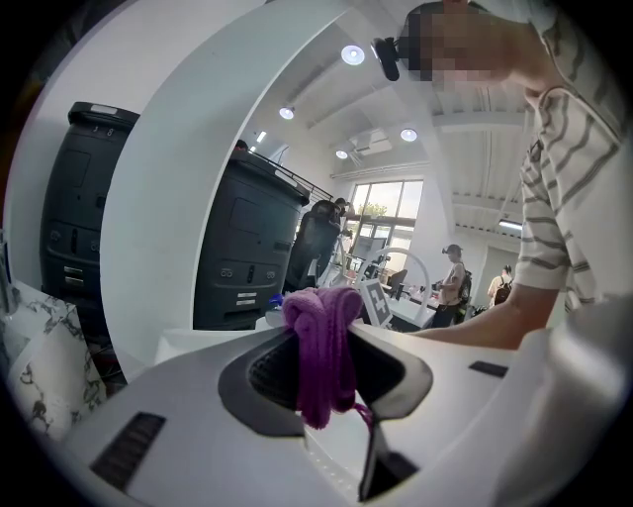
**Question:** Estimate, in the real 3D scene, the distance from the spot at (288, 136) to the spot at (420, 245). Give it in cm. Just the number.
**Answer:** 626

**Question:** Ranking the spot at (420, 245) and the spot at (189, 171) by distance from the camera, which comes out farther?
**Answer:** spot at (420, 245)

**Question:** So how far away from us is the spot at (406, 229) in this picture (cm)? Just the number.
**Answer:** 492

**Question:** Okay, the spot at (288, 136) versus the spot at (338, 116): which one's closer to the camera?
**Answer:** spot at (338, 116)

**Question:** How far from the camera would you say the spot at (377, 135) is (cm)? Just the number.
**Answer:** 426

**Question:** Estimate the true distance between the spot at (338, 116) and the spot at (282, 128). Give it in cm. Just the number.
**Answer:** 216

